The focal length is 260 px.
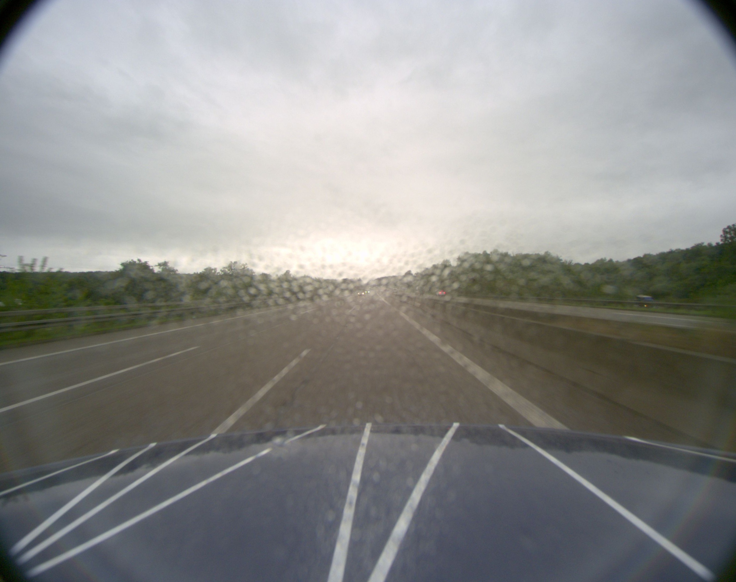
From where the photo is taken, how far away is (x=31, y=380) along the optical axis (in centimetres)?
555

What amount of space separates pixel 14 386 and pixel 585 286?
338 ft

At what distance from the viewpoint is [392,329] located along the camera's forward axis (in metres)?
10.6

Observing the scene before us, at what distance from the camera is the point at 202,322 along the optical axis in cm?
1577

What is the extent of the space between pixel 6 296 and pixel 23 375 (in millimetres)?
20290

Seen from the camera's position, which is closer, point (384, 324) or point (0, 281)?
point (384, 324)

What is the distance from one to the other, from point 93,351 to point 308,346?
23.2ft

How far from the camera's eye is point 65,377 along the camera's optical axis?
570cm

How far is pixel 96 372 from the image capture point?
6.04 meters

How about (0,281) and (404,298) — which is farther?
(404,298)

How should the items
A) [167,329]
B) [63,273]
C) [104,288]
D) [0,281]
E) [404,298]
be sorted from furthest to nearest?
[104,288]
[404,298]
[63,273]
[0,281]
[167,329]

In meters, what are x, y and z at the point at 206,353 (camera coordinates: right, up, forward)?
(-4.78, -1.74, 7.58)

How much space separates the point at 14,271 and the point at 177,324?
13.0 metres

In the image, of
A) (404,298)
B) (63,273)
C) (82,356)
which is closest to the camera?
(82,356)

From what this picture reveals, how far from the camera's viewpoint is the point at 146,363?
6.72 metres

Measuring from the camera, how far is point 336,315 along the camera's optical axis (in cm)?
1780

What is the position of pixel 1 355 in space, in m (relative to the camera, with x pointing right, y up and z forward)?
(-11.81, -1.96, 8.29)

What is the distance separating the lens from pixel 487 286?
214ft

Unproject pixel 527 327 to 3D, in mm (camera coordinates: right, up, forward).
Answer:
(4924, -1046, 8045)

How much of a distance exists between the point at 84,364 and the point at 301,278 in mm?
57013

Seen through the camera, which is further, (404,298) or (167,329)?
(404,298)

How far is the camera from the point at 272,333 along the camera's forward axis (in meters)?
10.9

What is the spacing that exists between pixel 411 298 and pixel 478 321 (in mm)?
20154
